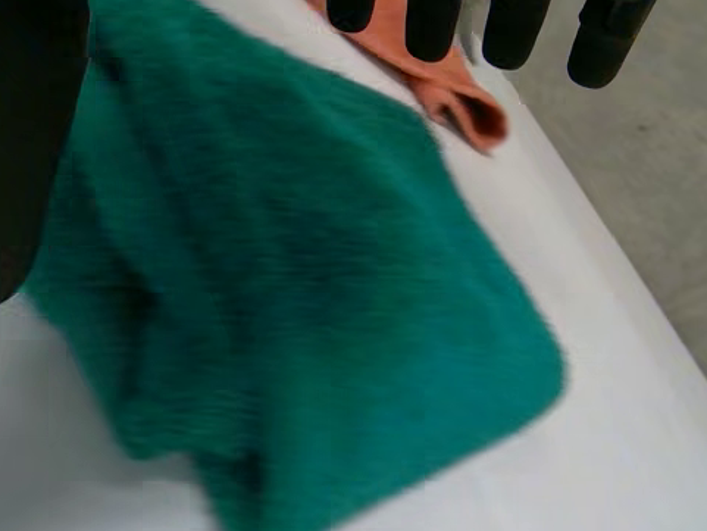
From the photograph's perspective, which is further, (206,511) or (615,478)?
(615,478)

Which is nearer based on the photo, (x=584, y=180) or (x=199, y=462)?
(x=199, y=462)

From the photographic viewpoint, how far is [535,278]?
0.435 metres

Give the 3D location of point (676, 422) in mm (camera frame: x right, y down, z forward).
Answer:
(263, 128, 481)

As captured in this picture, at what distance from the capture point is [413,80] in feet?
1.553

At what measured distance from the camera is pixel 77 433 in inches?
6.00

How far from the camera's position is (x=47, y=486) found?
5.56 inches

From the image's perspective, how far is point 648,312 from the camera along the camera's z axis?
0.650 m

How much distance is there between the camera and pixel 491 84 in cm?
77.7

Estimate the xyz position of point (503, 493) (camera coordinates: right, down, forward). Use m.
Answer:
(0.066, 0.100, 0.256)

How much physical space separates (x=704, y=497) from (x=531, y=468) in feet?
0.763

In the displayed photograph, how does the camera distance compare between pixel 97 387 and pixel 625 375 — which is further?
pixel 625 375

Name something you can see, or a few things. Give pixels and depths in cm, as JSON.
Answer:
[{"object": "flat cloth", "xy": [443, 87], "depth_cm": 47.2}]

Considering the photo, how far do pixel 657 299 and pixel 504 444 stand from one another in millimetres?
526

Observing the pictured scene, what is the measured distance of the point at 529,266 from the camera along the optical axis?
0.443 meters

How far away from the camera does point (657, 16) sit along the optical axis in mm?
750

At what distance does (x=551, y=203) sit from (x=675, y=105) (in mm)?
256

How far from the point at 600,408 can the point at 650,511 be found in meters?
0.065
